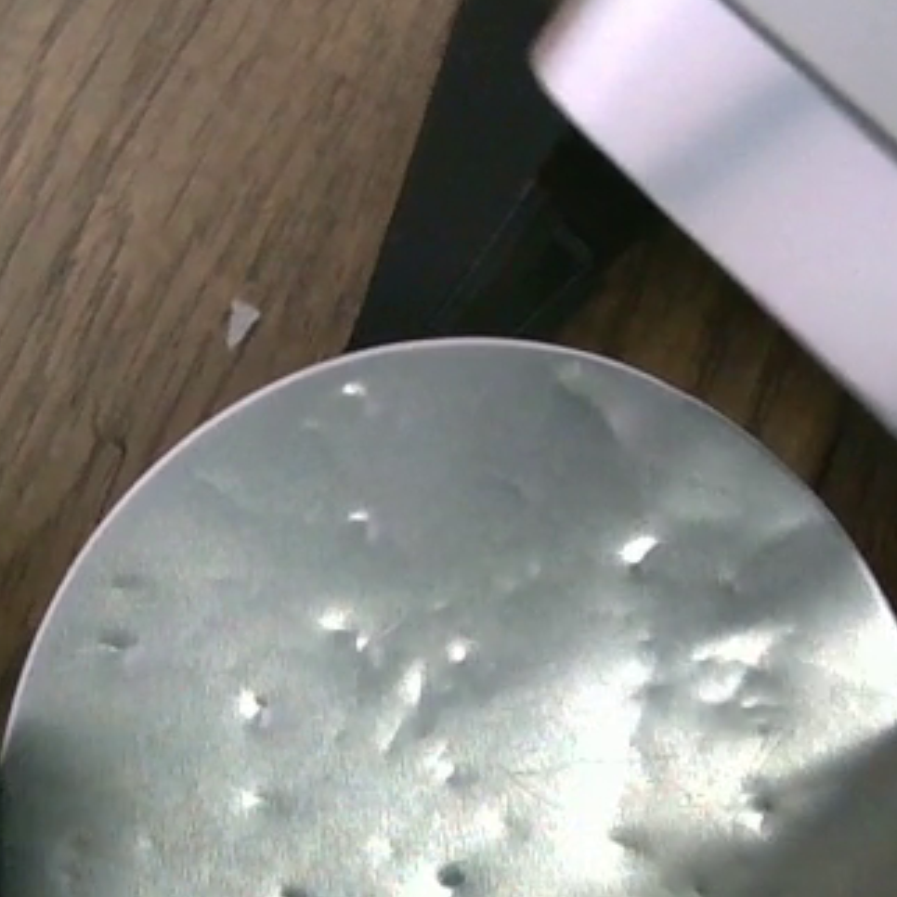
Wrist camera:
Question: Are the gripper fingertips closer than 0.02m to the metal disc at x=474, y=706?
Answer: Yep.

